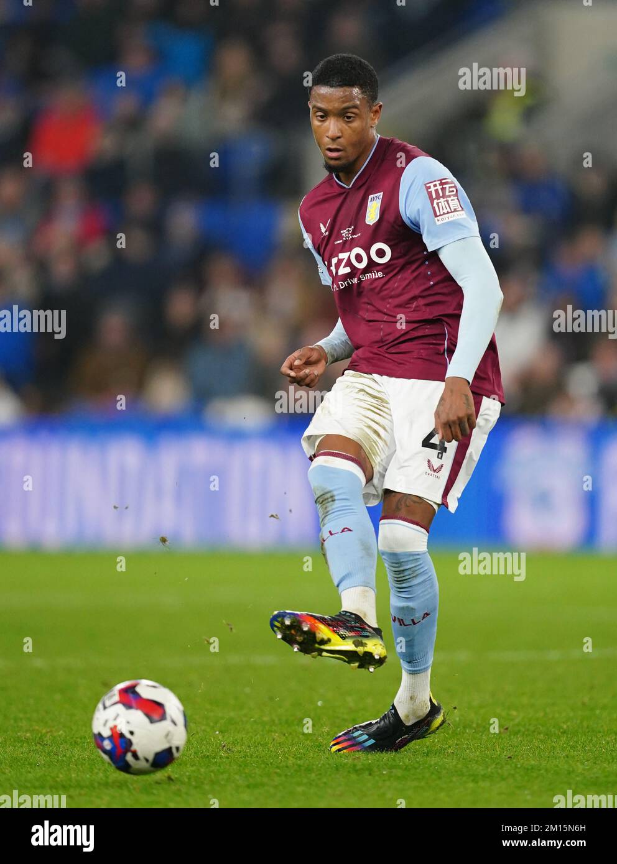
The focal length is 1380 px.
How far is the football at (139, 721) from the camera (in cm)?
430.5
